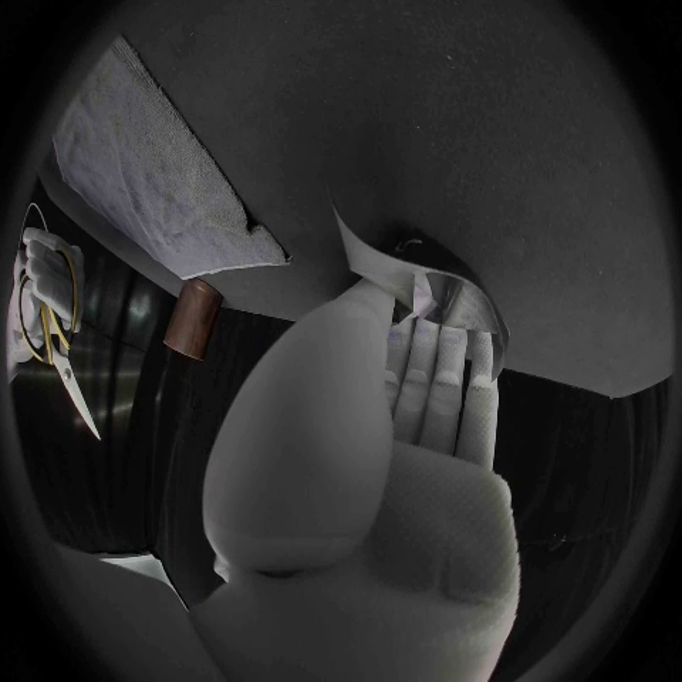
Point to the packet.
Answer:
(453, 297)

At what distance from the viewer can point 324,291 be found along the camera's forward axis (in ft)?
0.64

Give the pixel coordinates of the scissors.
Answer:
(71, 375)

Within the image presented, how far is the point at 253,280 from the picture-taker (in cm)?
22.3

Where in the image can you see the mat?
(141, 171)

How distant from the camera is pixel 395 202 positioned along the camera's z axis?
0.08 m

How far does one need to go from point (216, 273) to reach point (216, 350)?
2.791 ft

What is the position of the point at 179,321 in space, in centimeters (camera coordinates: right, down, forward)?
(-29.2, -2.9, 26.6)

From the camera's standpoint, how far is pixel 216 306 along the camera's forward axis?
323 mm

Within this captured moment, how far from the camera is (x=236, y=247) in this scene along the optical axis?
0.510ft

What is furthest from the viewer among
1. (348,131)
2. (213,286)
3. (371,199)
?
(213,286)

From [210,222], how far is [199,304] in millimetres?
229

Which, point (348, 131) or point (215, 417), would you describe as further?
point (215, 417)

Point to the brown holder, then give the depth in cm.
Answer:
[189, 320], 27.5 cm

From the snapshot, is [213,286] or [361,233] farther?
[213,286]

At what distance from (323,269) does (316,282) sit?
0.99 inches

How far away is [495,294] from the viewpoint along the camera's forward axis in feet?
0.36

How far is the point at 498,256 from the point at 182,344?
16.32 inches

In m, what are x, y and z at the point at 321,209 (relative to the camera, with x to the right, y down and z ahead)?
(-0.013, -0.062, 0.102)

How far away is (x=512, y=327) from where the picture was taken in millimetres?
129

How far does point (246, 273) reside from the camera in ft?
0.69
